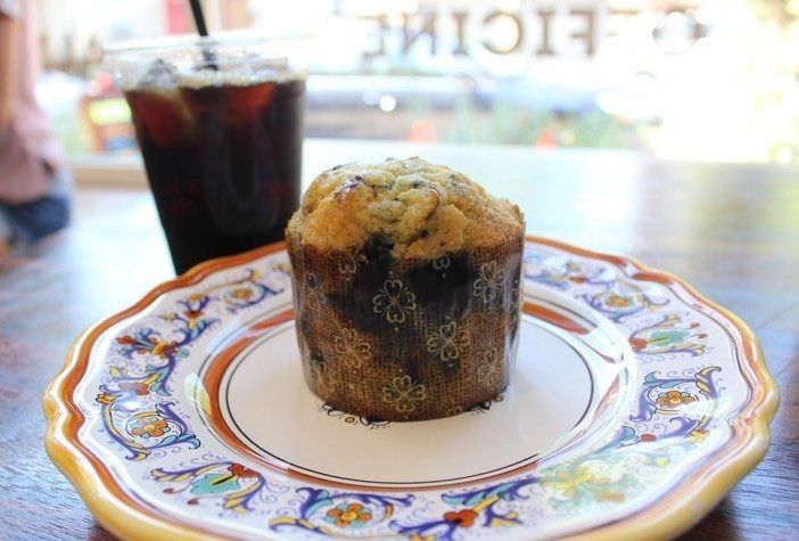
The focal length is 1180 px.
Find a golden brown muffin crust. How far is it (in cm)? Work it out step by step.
Position in the image: (402, 210)
Edges: (302, 205), (522, 216)
Span in the image = sqrt((522 - 302)**2 + (216 - 205)**2) = 220 px
Physical span ~ 7.1 cm
Distance = focal length * physical span / span in the image = 1180 * 7.1 / 220 = 38.1 cm
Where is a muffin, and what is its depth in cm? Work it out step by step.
Position in the image: (404, 289)
Edges: (384, 162), (427, 417)
Span in the image = sqrt((427 - 384)**2 + (417 - 162)**2) = 259 px
Physical span ~ 8.3 cm
Distance = focal length * physical span / span in the image = 1180 * 8.3 / 259 = 37.8 cm
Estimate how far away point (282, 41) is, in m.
0.472
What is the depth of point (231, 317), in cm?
43.8
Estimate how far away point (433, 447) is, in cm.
36.0
